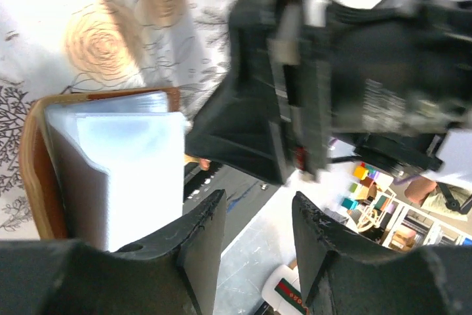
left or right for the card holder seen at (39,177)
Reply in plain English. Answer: To center on the card holder seen at (39,177), the arm must translate left.
